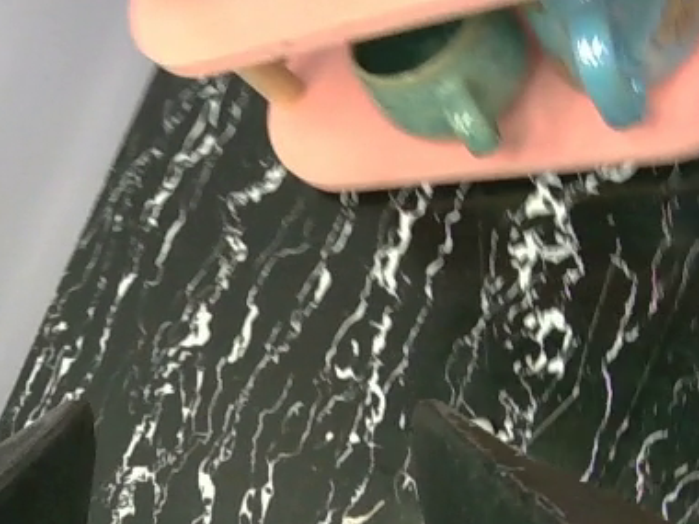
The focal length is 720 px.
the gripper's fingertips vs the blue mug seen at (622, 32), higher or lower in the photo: lower
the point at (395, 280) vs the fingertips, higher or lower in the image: higher
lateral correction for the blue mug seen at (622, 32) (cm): 18.4 right
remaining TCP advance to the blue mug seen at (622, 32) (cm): 25.3
